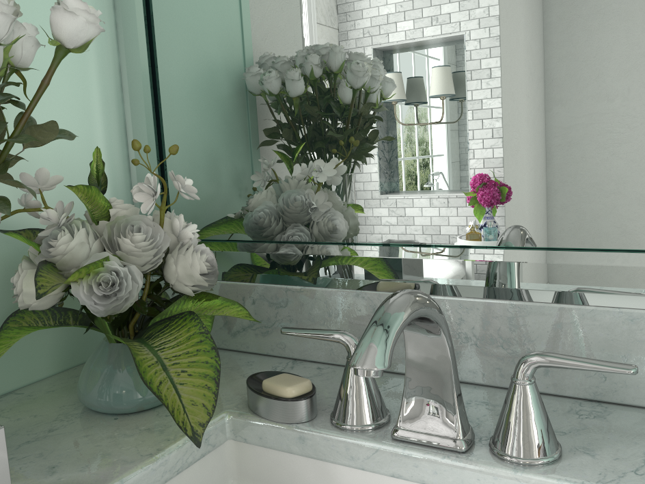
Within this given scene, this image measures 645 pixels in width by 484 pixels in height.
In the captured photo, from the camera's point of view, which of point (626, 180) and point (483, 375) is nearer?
point (626, 180)

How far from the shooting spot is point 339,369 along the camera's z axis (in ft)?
3.37

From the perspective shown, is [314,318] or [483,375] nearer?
[483,375]

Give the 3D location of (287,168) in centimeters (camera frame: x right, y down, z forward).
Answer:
(-6, -13, 105)

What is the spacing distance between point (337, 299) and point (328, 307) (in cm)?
2

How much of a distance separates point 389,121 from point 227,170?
334 millimetres

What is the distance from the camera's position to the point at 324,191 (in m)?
1.02

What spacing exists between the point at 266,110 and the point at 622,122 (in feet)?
1.85

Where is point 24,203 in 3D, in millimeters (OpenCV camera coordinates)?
(-455, -59, 928)

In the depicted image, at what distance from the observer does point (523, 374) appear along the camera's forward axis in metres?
0.70

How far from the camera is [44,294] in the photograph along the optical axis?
739mm

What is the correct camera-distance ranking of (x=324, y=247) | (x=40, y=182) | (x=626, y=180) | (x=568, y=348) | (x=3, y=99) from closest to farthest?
(x=3, y=99)
(x=626, y=180)
(x=568, y=348)
(x=40, y=182)
(x=324, y=247)

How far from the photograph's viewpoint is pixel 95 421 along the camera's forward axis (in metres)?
0.88

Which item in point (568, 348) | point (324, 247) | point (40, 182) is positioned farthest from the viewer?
point (324, 247)

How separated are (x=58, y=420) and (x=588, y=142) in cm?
84

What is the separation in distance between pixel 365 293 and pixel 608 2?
541 mm

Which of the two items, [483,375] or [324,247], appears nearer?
[483,375]

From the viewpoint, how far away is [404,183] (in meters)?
0.94

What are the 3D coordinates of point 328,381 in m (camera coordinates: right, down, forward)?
(0.01, 0.22, 0.97)

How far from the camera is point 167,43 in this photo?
114 cm

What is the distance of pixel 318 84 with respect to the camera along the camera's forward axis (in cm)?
99

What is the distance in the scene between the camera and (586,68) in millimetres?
787

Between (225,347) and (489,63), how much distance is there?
695 millimetres
